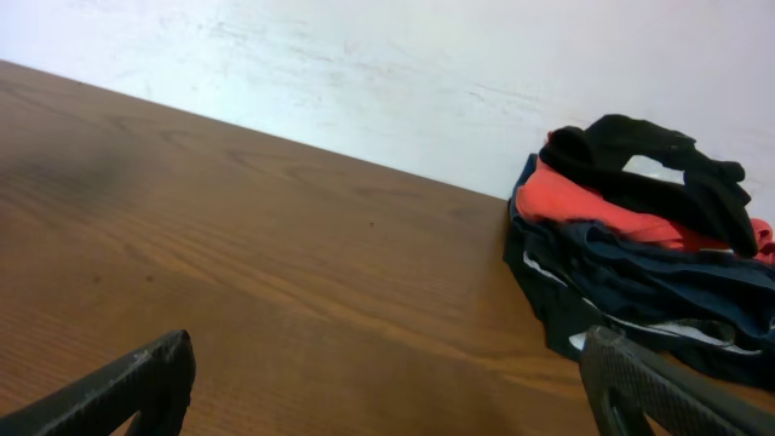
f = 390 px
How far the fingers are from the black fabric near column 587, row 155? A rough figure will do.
approximately 363 millimetres
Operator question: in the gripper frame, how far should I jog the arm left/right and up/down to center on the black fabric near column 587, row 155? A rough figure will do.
right by 198 millimetres, then down by 34 millimetres
